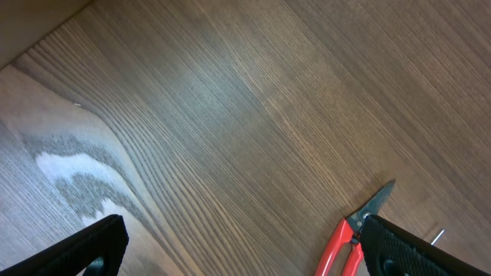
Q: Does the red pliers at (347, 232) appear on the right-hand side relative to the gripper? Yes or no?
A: Yes
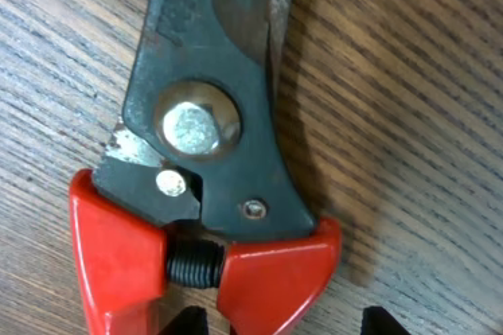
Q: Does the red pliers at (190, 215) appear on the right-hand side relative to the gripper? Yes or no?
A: No
